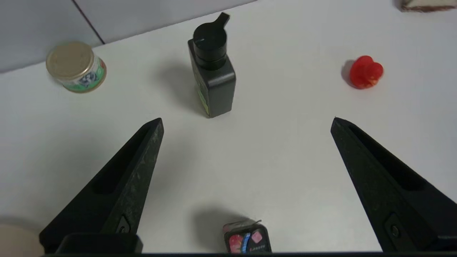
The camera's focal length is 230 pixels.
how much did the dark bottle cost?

can't tell from the photo

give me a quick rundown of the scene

Looking down at a pale tabletop with a few items spread out on it. There's a small can with a gold-coloured lid, a dark bottle with a black cap, a small red object and a dark item with pink patches at the bottom edge. Two black gripper fingers reach in from the left and right.

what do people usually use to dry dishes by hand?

a tea towel

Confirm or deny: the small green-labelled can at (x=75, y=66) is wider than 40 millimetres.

yes

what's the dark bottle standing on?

the pale tabletop

